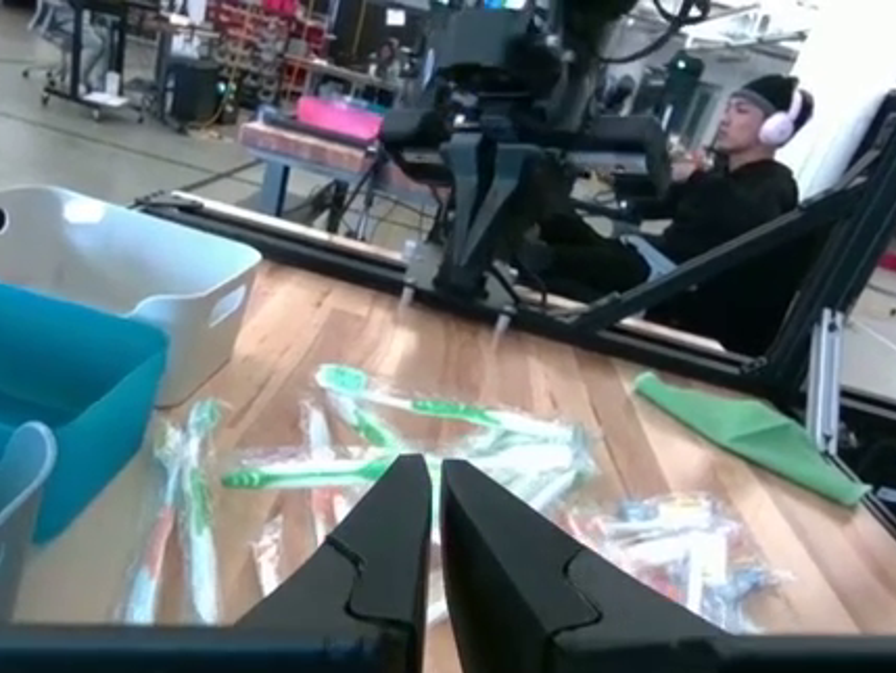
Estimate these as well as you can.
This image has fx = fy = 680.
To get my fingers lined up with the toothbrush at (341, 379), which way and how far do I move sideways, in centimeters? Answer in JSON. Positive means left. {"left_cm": 3.6}
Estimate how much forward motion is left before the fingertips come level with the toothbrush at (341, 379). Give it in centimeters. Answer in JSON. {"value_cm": 41.9}
